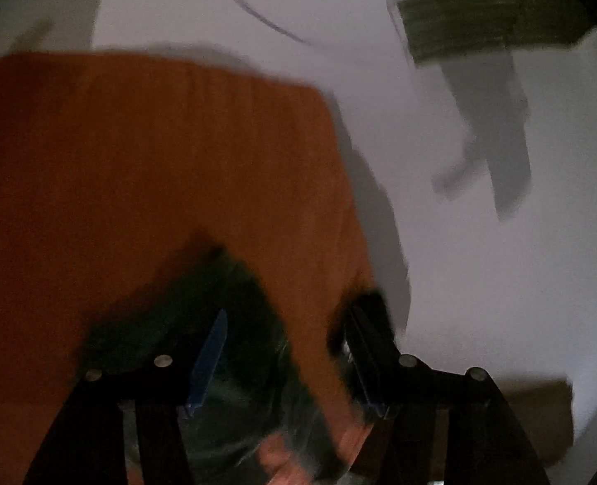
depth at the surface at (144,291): 293 mm.
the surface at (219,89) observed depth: 455 mm.
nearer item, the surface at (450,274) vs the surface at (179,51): The surface at (179,51).
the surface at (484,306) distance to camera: 1032 mm.
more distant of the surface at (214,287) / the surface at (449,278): The surface at (449,278).
